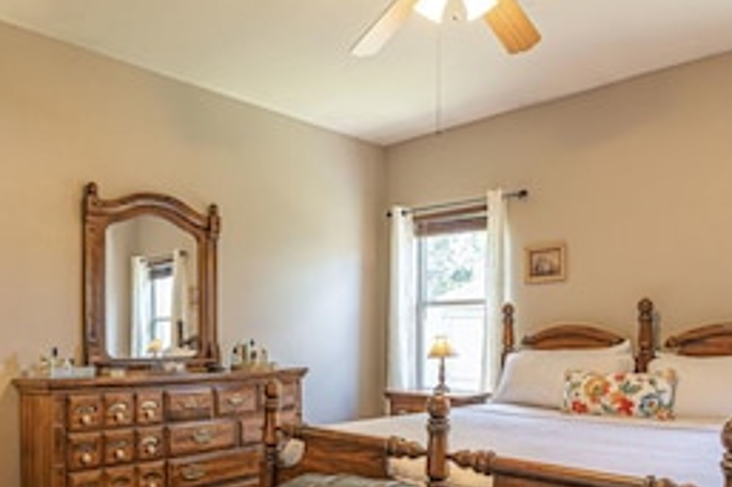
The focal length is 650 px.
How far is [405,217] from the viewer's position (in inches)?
223

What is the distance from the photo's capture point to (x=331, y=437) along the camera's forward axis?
2802mm

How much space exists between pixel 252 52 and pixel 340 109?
114 cm

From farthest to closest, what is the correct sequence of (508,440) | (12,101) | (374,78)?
1. (374,78)
2. (12,101)
3. (508,440)

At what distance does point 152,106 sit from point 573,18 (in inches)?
101

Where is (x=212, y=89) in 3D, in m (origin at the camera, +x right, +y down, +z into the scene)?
(-1.09, -1.01, 4.65)

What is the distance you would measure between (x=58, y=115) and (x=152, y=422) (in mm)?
1873

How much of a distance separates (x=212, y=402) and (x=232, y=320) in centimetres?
85

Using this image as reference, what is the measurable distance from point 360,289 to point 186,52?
96.0 inches

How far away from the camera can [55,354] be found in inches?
144

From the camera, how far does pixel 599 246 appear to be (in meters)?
4.55

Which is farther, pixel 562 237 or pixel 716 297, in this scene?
pixel 562 237

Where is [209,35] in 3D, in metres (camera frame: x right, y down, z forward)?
(-0.91, -1.13, 3.85)

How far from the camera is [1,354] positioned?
3476 millimetres

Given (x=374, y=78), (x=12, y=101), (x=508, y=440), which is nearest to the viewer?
(x=508, y=440)

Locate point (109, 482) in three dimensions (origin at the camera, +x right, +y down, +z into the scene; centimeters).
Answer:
(-140, 131, 332)

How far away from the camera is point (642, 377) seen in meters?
3.71

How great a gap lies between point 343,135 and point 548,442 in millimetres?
3570

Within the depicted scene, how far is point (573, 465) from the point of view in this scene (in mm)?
2187

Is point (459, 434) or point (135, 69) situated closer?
point (459, 434)

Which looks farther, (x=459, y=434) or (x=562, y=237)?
(x=562, y=237)

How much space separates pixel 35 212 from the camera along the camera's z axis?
371cm

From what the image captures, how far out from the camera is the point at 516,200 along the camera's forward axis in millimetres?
5039
